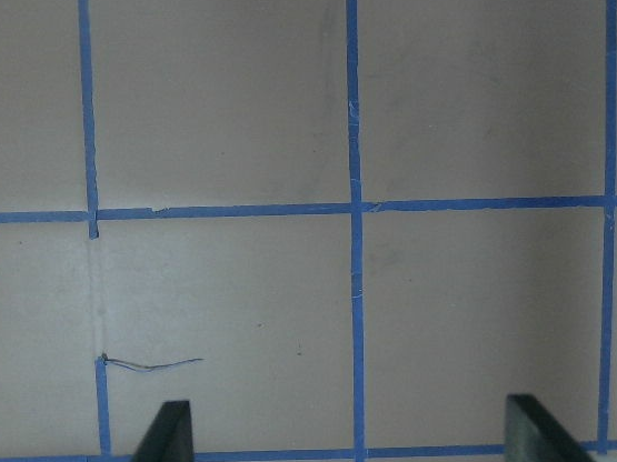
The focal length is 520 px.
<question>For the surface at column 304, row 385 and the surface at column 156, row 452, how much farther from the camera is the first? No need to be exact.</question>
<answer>38 centimeters</answer>
